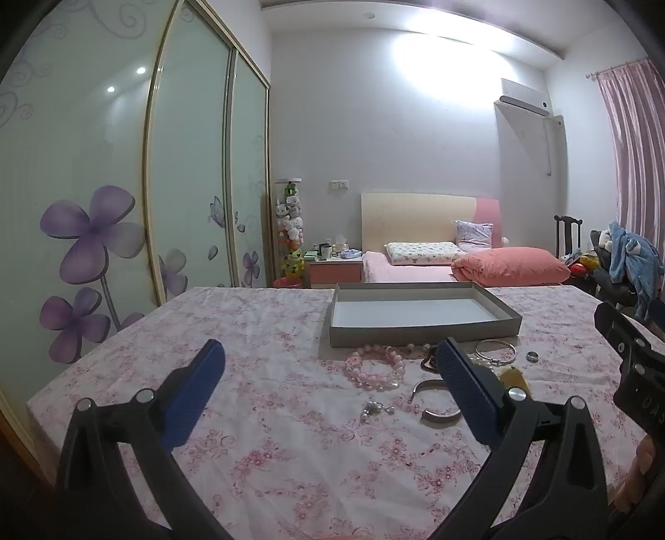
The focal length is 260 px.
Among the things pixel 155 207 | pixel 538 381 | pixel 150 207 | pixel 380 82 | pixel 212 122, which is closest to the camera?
pixel 538 381

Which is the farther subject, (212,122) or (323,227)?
(323,227)

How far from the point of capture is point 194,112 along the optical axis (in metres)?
1.044

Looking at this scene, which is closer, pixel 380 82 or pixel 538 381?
pixel 538 381

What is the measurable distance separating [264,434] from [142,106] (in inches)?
44.38

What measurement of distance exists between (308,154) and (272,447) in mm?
2442

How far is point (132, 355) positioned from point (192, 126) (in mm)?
1256

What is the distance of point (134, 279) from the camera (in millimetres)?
732

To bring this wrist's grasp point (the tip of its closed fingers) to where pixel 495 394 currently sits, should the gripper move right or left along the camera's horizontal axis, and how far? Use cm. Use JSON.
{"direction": "right", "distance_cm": 5.4}

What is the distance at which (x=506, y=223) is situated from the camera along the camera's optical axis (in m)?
2.255

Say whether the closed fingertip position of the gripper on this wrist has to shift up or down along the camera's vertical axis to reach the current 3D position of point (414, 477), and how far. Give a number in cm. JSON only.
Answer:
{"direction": "down", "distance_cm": 13.4}

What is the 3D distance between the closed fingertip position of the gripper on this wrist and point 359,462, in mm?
138

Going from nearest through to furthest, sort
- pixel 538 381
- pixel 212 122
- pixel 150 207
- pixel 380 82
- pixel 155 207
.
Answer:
pixel 538 381
pixel 150 207
pixel 155 207
pixel 212 122
pixel 380 82

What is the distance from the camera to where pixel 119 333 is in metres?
0.363

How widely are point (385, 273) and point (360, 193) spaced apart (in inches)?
37.07

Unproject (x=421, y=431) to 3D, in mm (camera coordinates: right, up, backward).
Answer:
(86, -154, -200)

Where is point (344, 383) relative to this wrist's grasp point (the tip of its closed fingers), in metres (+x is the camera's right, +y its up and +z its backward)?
(0.015, -0.099, -0.154)

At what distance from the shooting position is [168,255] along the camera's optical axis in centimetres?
99.5

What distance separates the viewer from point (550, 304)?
43.8cm

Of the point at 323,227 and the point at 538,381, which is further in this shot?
the point at 323,227

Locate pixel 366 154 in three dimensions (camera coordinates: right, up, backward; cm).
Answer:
(32.6, 110.6, -222.9)

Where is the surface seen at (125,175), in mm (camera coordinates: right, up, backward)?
(-736, 342, -641)

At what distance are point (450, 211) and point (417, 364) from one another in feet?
7.466

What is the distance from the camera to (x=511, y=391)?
0.062 metres

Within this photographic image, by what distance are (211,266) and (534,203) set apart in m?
3.214

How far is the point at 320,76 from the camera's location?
2044 millimetres

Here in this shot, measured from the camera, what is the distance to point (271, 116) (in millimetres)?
2178
